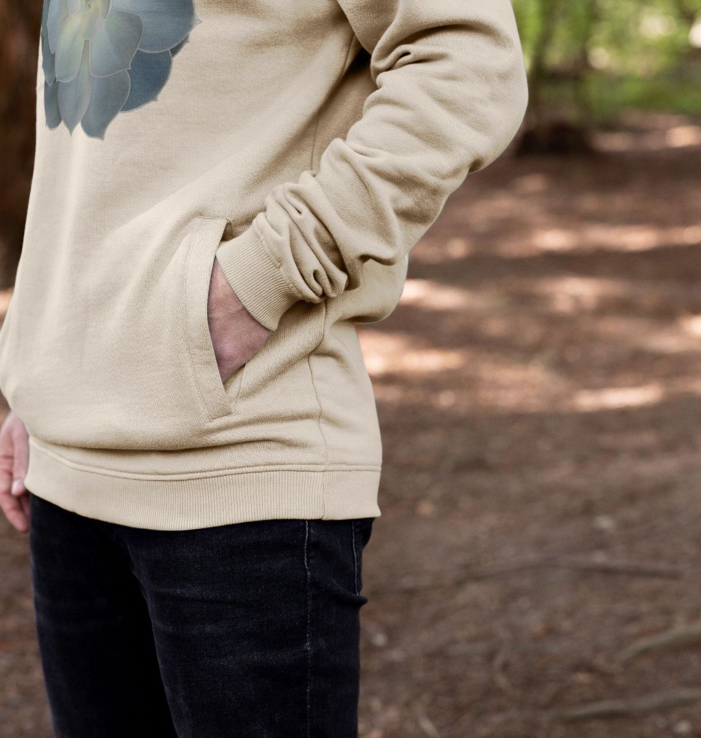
| approx. length of the pocket opening | 0.17 metres |
